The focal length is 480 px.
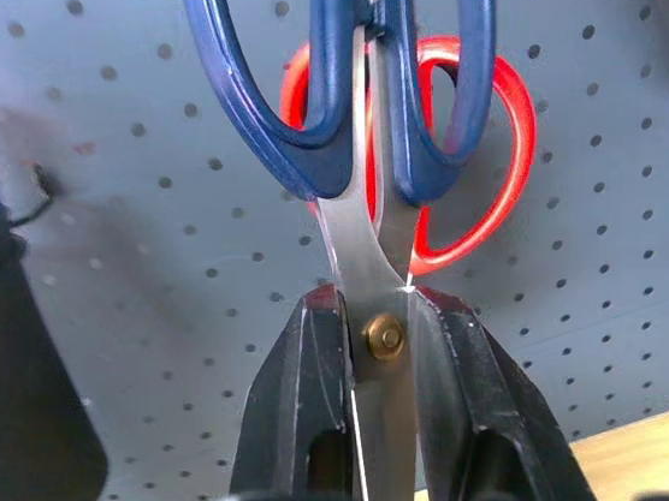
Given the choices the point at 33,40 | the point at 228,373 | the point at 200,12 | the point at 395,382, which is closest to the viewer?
the point at 200,12

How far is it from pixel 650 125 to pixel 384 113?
20.6cm

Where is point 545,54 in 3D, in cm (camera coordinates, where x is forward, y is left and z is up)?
(21.8, -9.7, 9.1)

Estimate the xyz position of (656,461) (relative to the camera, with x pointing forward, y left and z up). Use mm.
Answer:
(266, -186, -122)

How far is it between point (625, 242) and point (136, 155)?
0.263 meters

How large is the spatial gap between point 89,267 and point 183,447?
0.127 meters

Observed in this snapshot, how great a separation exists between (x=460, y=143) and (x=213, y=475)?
270 mm

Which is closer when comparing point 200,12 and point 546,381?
point 200,12

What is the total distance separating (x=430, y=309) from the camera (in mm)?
90

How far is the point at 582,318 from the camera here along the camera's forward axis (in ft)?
0.932

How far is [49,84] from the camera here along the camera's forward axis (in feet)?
0.676

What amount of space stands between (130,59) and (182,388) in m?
0.177

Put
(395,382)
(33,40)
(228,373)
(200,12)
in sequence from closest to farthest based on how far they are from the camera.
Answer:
(200,12) → (395,382) → (33,40) → (228,373)

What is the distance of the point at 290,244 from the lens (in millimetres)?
238

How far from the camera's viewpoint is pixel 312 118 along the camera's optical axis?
0.318 ft

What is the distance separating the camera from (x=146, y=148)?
0.217 meters

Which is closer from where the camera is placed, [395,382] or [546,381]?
[395,382]

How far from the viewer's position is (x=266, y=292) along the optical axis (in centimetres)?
25.0

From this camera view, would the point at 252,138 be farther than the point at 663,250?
No

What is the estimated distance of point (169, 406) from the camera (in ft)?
0.910

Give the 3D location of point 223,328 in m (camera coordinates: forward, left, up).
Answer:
(0.257, 0.061, -0.043)

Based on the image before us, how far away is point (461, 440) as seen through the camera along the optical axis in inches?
2.61

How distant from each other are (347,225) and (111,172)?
0.538ft
